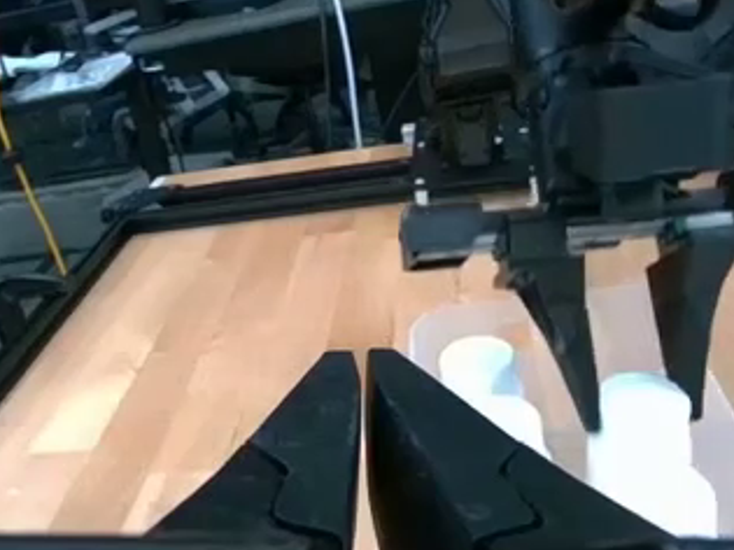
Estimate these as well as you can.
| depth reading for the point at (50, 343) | 60.0 centimetres |
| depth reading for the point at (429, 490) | 7.3 centimetres |
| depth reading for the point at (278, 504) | 6.4 centimetres |
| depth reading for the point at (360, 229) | 71.0 centimetres |
